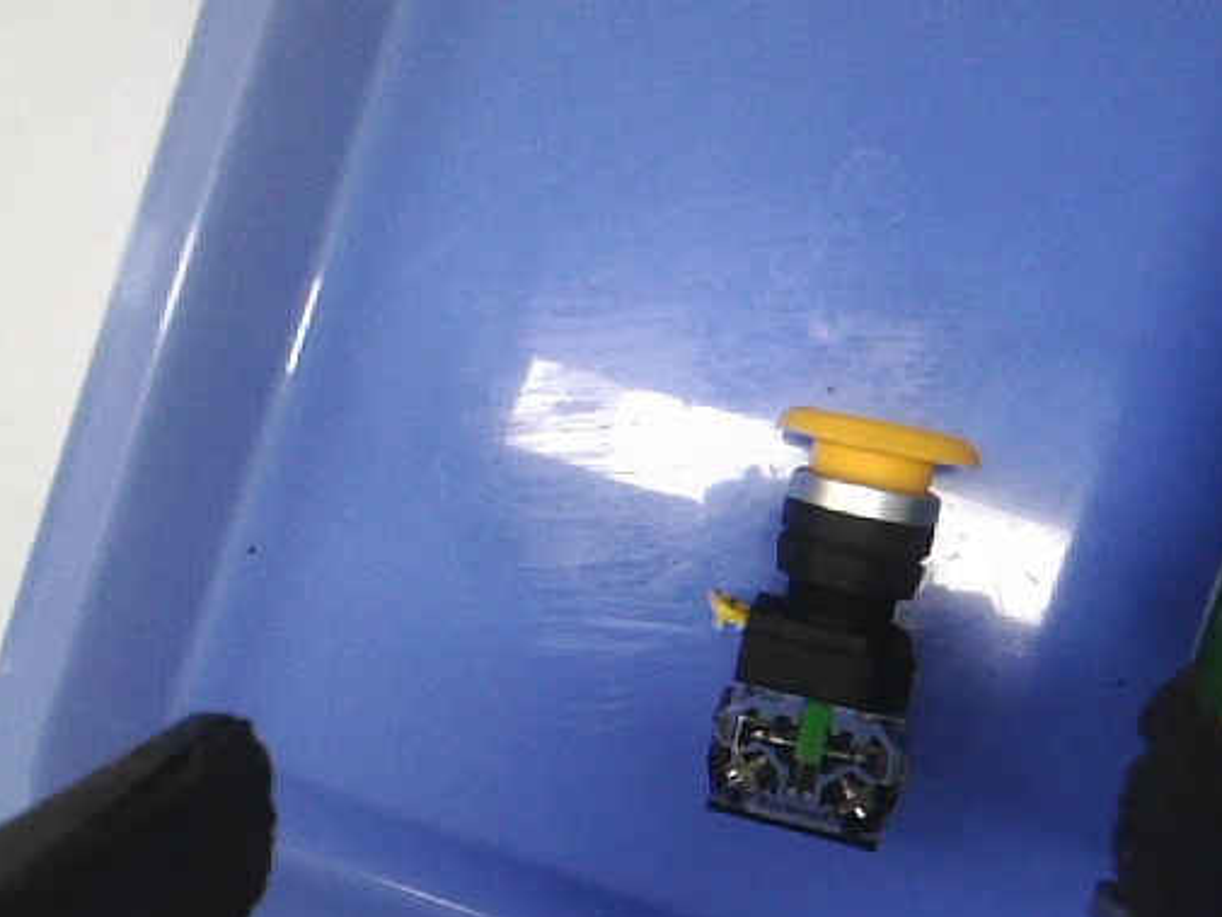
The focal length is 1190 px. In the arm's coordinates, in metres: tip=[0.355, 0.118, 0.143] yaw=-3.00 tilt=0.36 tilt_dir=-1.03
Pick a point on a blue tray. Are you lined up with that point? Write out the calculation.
Blue tray: pixel (487, 279)
Spot straight below the gripper: (771, 713)
Error right in the picture ≈ -0.060 m
Error up in the picture ≈ 0.077 m
Picture right, in the arm's axes = (cos(yaw), sin(yaw)) = (cos(-3.00), sin(-3.00)) = (-0.990, -0.141)
Picture up, in the arm's axes = (-sin(yaw), cos(yaw)) = (0.141, -0.990)
Move = error right * picture right + error up * picture up = -0.060 * (-0.990, -0.141) + 0.077 * (0.141, -0.990) = (0.070, -0.068) m
Target = tip + move = (0.355, 0.118) + (0.070, -0.068) = (0.425, 0.050) m
Length of the move = sqrt(0.070^2 + (-0.068)^2) = 0.098 m
Lined up (within 0.02 m)? 0.098 >= 0.02, so no
